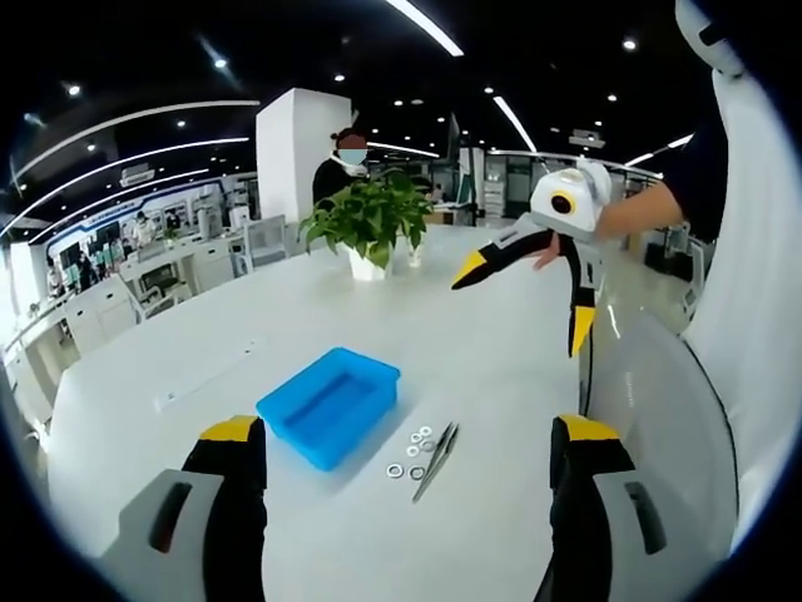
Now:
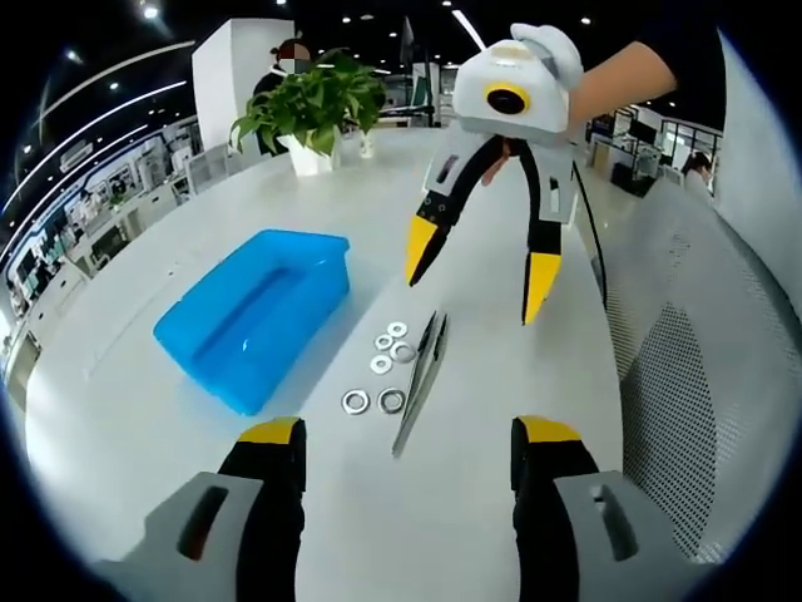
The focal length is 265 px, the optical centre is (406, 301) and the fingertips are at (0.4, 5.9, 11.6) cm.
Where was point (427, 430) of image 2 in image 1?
[439, 492]
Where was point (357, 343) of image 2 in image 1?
[399, 436]
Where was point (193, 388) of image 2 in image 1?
[281, 445]
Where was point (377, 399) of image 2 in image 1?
[408, 471]
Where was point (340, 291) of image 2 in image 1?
[390, 401]
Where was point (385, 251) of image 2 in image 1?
[426, 364]
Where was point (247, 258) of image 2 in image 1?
[324, 366]
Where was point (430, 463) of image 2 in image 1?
[441, 514]
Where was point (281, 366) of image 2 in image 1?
[349, 444]
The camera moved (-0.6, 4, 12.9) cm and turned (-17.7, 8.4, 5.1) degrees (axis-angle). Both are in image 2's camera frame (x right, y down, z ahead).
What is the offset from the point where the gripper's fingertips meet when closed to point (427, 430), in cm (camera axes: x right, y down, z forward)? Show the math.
In image 1: (439, 492)
Lens distortion: too large to triangulate
Estimated depth ≈ 15.0 cm
Right of the camera ≈ 1.3 cm
Down from the camera ≈ 7.9 cm
From the fingertips = (right, down, depth) - fingertips = (1.3, 7.9, 15.0) - (0.4, 5.9, 11.6) = (0.9, 2.0, 3.4) cm
If I closed now, would that point be between the fingertips? no
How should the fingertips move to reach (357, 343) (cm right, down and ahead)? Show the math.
In image 1: (399, 436)
Lens distortion: too large to triangulate
Estimated depth ≈ 20.5 cm
Right of the camera = (x - centre x) × depth / focal length = (357 - 406) × 20.5 / 265 = -3.8 cm
Down from the camera = (y - centre y) × depth / focal length = (343 - 301) × 20.5 / 265 = 3.2 cm
From the fingertips = (right, down, depth) - fingertips = (-3.8, 3.2, 20.5) - (0.4, 5.9, 11.6) = (-4.2, -2.7, 8.9) cm
If I closed now, would that point be between the fingertips? no
